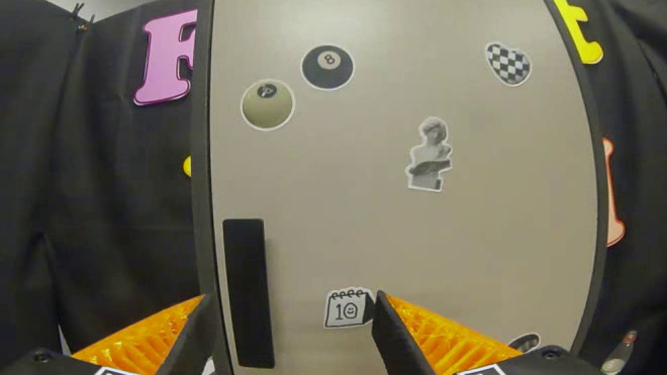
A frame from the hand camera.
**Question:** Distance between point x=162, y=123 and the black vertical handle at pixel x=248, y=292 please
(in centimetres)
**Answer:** 69.4

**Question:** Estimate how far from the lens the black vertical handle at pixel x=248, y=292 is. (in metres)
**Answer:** 0.233

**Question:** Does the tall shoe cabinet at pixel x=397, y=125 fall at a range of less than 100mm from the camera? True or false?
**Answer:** false

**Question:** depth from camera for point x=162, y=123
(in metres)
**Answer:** 0.750

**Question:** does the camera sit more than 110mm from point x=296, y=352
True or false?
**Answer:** true

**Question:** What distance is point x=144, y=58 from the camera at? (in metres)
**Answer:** 0.774

